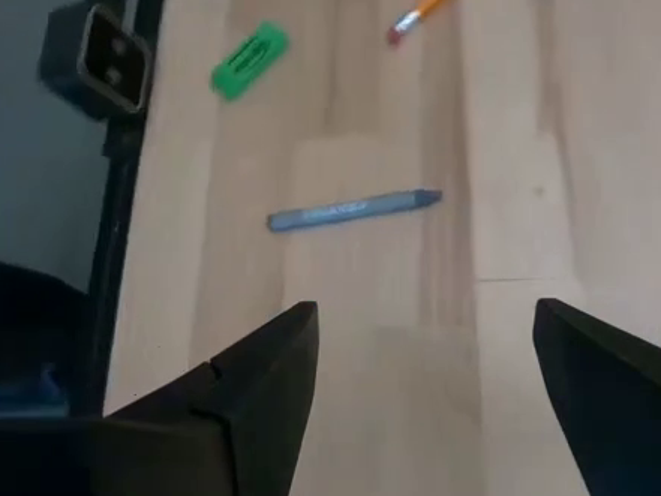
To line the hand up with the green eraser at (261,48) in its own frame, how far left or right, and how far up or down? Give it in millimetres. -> To center the green eraser at (261,48) on the tool axis, the gripper moves 77 mm to the left and 59 mm up.
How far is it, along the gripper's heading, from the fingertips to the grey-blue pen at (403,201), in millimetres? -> Still 132 mm.
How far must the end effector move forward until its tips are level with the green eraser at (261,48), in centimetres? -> I'd say 19.9 cm.
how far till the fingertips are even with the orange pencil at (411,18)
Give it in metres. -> Close to 0.193 m.
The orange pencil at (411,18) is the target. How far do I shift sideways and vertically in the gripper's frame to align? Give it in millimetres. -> Go 7 mm to the right and 74 mm up.
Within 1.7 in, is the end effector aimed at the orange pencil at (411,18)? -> no
